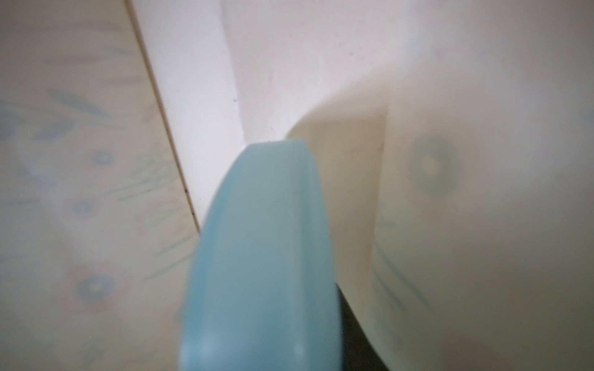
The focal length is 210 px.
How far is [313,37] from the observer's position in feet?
0.253

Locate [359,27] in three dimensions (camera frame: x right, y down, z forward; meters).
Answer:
(0.020, -0.048, 0.069)

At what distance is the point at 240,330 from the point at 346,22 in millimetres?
100

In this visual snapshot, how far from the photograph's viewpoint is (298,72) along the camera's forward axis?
8.5cm

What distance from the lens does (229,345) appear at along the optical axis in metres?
0.064

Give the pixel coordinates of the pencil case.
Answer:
(263,256)

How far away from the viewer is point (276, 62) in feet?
0.289

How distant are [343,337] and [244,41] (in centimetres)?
11.5

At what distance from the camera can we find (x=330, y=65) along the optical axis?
7.8cm

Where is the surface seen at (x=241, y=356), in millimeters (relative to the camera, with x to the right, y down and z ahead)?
(-18, 50, 65)

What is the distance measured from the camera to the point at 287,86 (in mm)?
90

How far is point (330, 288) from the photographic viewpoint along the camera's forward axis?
0.085 meters

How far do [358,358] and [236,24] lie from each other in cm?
12.4

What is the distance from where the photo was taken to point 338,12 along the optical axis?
7.0cm
